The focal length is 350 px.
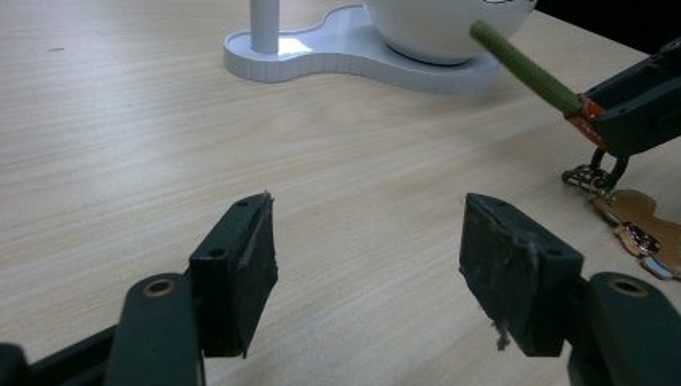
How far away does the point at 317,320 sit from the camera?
125mm

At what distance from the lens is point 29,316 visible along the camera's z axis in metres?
0.110

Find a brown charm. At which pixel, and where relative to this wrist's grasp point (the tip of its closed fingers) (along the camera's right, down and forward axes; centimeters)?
(635,221), offset (14.5, 0.7, 6.8)

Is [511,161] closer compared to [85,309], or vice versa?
[85,309]

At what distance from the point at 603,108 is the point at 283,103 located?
17.9cm

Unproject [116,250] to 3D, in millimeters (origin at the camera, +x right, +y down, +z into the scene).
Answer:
(-86, 22, 133)

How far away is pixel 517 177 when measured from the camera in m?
0.207

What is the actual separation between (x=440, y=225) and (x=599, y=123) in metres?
0.088

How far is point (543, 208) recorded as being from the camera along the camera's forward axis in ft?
0.624

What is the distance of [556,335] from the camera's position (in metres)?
0.069

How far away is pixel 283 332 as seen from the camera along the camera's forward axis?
12.0 centimetres

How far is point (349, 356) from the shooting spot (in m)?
0.117

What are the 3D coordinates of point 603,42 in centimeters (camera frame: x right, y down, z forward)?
(35.3, -20.2, 46.4)

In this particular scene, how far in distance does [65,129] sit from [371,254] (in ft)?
0.550

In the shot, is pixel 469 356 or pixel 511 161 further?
pixel 511 161

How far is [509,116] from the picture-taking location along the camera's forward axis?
0.870 feet

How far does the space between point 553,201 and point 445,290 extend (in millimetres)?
100

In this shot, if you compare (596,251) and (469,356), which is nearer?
(469,356)
